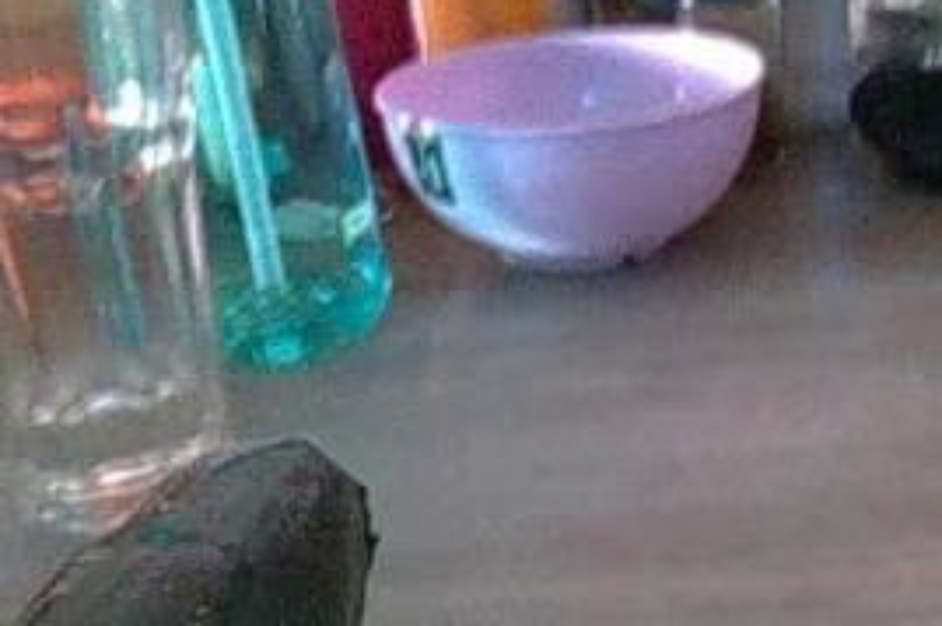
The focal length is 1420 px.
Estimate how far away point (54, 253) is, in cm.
33.7
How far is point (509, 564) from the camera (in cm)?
33.7
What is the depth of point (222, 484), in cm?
8.7
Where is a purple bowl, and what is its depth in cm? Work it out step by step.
Pixel: (576, 145)
Edges: (393, 148), (747, 148)
Size in pixels = 747 - 393 = 354 px
Physical size: about 12.1 cm
Depth = focal length * physical size / size in pixels = 1420 * 12.1 / 354 = 48.5 cm
